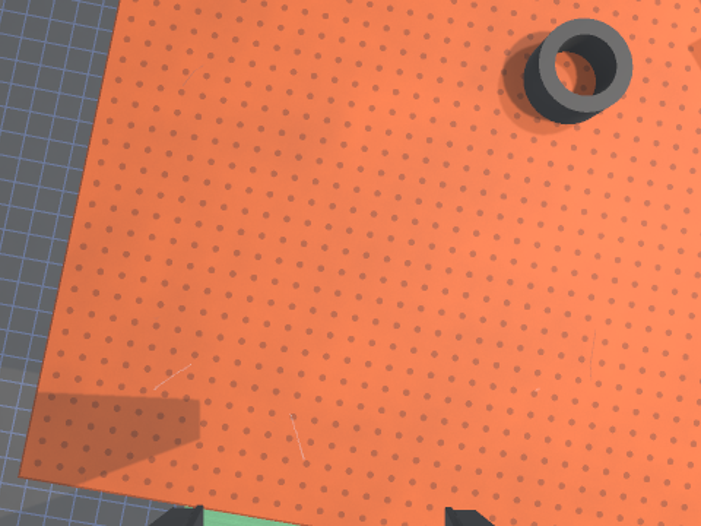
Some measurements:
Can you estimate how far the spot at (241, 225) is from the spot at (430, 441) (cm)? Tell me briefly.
From the spot at (430, 441) to the spot at (241, 225) it is 15.0 cm.
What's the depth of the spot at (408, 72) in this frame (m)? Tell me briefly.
The range from the camera to the spot at (408, 72) is 0.263 m.
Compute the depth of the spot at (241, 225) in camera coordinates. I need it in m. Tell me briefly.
The spot at (241, 225) is at a depth of 0.254 m.
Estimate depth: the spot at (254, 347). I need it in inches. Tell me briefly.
From the lens, the spot at (254, 347) is about 9.9 in away.
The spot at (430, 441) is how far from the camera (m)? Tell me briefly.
Seen from the camera, the spot at (430, 441) lies at a depth of 0.255 m.
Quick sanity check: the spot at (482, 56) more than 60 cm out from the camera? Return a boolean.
false
